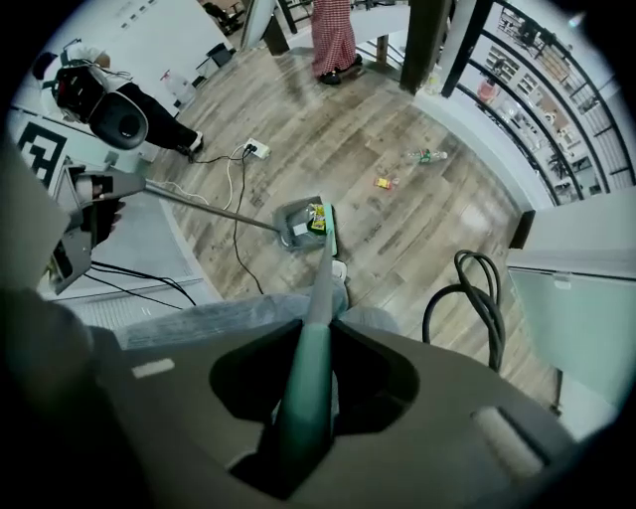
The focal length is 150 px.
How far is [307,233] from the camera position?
71.5cm

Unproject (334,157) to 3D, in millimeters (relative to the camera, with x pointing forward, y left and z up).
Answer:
(704, -81, 479)

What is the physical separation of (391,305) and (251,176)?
1034 mm

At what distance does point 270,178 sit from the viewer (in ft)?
2.548

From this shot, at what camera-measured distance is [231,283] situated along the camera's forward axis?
2.745ft

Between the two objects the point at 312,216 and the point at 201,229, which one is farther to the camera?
the point at 201,229

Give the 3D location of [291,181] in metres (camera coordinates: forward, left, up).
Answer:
(0.750, 0.144, 0.365)

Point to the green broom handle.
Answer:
[312, 327]

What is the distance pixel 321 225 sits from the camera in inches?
26.92

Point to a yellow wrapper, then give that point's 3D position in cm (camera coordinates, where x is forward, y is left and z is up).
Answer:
(319, 217), at (68.7, -0.3, 15.3)

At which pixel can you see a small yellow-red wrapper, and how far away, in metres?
(385, 183), 0.653 metres

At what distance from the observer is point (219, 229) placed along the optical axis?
2.805 feet

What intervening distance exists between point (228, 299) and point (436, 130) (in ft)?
5.289

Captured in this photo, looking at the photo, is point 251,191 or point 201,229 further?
point 201,229

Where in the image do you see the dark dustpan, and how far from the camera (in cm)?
(293, 222), 73.2 cm

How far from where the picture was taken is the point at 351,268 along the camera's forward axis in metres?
0.689

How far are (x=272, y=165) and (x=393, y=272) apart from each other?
33.64 inches

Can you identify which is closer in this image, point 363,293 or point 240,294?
point 363,293

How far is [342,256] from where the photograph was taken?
27.46 inches

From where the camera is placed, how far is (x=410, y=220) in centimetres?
63.1

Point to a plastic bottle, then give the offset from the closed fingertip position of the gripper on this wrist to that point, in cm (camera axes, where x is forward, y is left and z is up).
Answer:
(426, 155), offset (44.8, -52.2, 50.4)

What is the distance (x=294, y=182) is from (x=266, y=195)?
0.172 metres
